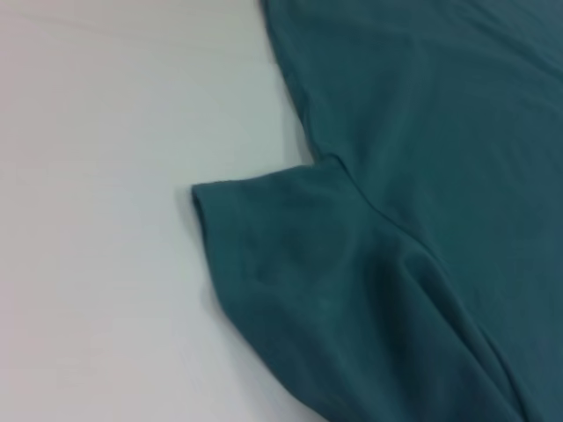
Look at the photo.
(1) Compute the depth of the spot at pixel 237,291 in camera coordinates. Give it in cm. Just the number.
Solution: 22.4
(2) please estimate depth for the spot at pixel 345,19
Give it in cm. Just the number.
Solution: 42.9
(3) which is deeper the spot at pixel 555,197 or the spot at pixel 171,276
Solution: spot at pixel 555,197
